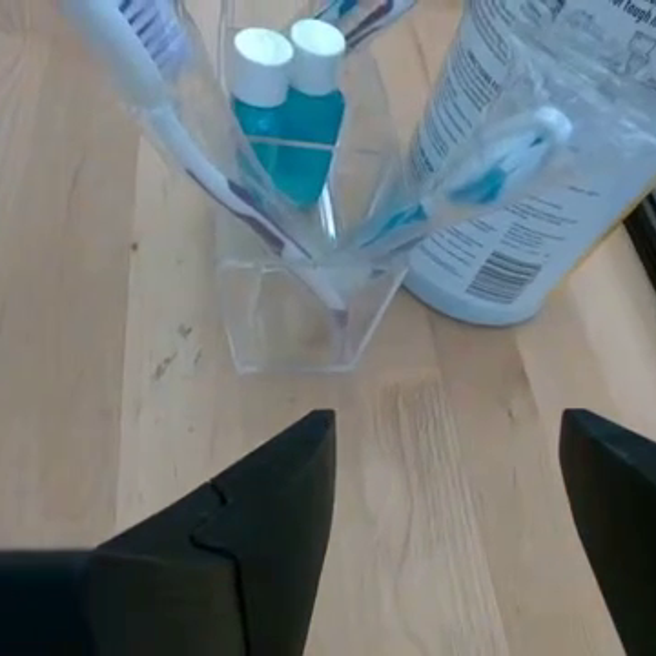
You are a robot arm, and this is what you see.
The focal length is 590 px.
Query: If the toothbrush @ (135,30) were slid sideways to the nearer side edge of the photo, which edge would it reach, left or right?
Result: left
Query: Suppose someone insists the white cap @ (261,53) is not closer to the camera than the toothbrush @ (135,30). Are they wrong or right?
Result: right
